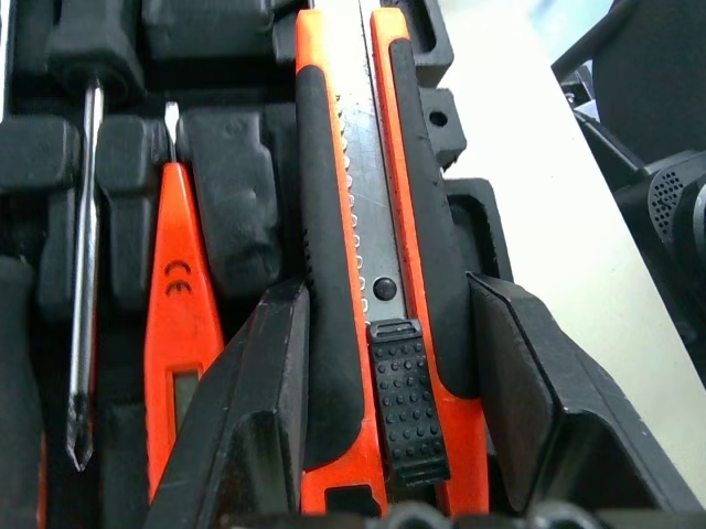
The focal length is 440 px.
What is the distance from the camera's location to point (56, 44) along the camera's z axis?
4.15 inches

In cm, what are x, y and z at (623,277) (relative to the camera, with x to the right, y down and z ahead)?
(7.9, 0.3, 12.5)

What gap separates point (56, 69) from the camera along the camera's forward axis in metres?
0.107

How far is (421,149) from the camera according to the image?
0.362 feet

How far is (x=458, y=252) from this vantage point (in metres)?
0.103

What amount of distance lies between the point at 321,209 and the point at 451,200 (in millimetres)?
33

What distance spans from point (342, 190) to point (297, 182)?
12 mm

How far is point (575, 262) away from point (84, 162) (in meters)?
0.130

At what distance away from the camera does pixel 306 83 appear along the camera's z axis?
114mm

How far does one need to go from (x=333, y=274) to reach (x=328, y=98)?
48 mm

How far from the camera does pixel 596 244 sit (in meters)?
0.127

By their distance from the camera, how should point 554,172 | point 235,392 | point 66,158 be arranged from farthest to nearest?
point 554,172 → point 66,158 → point 235,392

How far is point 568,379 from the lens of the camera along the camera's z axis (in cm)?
6.4

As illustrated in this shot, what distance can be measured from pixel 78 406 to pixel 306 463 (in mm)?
49

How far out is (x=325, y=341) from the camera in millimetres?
92

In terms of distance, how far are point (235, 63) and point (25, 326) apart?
83 millimetres

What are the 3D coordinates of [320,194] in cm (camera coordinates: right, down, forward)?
(-0.7, -1.7, 10.4)

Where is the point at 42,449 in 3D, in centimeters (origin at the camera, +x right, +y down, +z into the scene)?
(-6.2, 3.7, 8.7)

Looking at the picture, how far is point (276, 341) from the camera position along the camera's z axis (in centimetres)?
7.6

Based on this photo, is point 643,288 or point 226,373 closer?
point 226,373

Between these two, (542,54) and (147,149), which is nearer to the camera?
(147,149)

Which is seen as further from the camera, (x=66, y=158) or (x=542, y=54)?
(x=542, y=54)

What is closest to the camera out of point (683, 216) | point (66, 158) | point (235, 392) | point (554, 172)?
point (235, 392)
